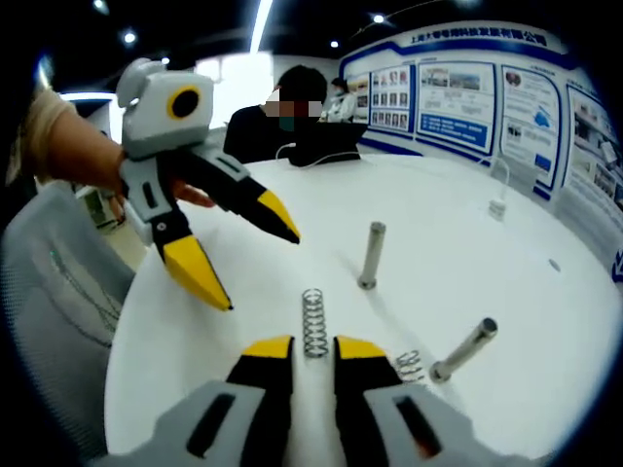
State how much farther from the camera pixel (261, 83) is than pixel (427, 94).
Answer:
Something like 143.0 cm.
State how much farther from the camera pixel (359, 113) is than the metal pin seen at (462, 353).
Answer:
Something like 330.2 cm.
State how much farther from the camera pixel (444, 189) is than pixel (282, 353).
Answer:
Something like 32.3 cm.
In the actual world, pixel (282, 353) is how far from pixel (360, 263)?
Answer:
Around 13.2 cm, point to point.
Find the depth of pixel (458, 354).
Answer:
I'd say 7.8 cm.
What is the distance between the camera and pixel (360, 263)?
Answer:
Approximately 19.4 cm.
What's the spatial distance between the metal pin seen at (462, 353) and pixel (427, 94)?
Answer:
About 290.2 cm.
